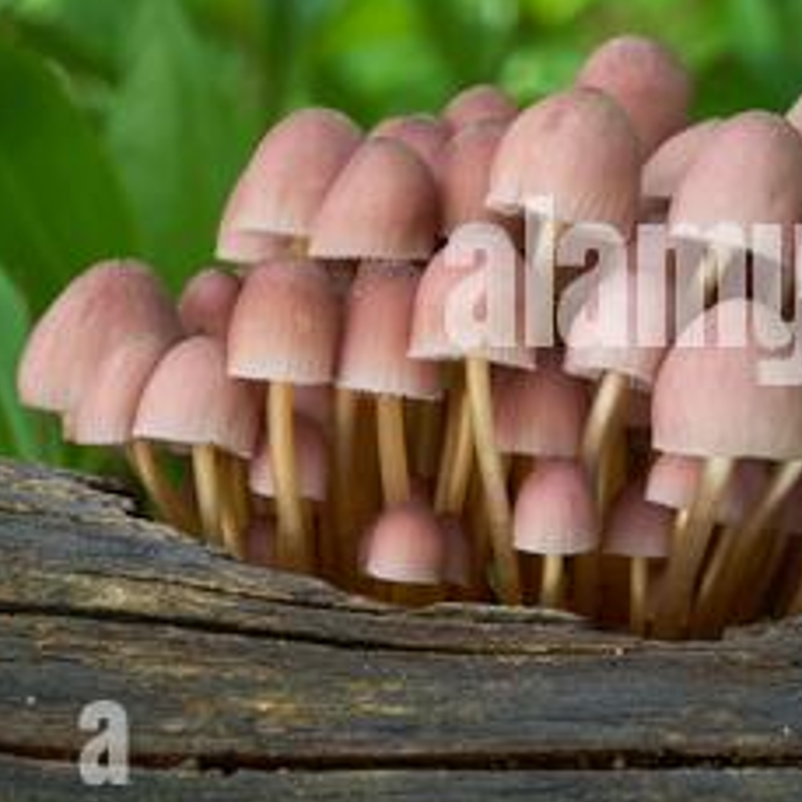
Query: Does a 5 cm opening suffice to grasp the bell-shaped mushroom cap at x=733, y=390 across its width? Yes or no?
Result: yes
